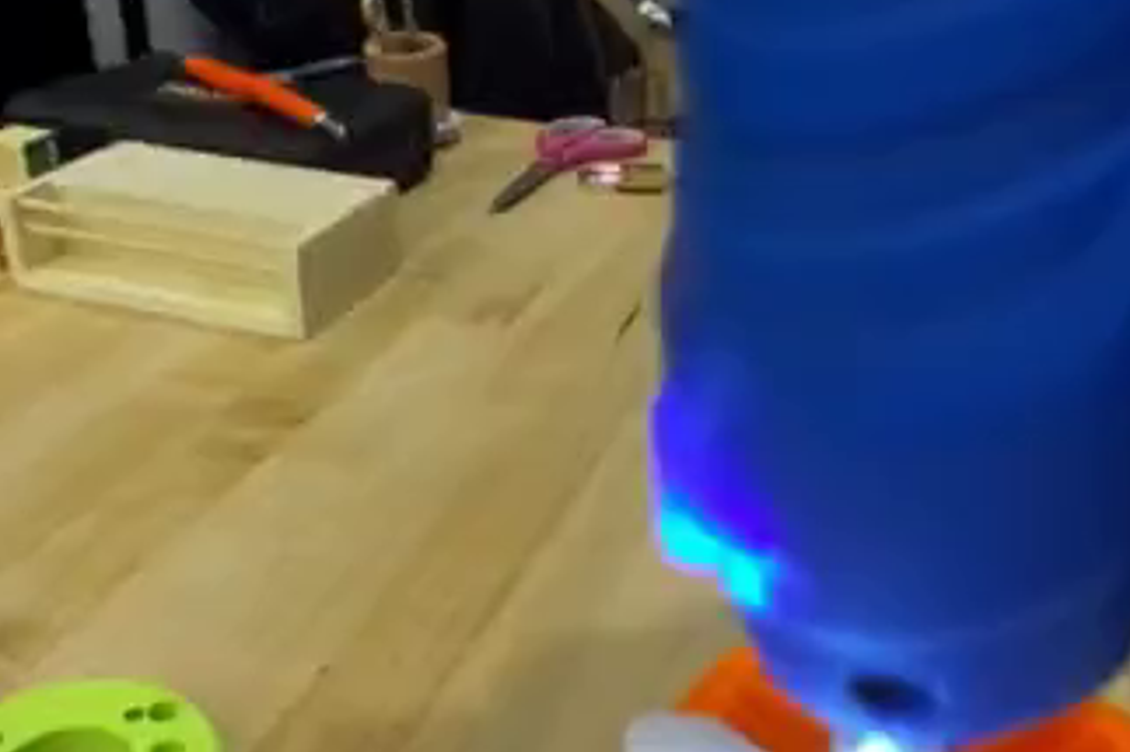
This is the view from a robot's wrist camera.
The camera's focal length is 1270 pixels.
Operator: What is the maximum extent of the pale wooden slotted box?
a. 46 centimeters b. 21 centimeters c. 5 centimeters d. 10 centimeters
Robot: b
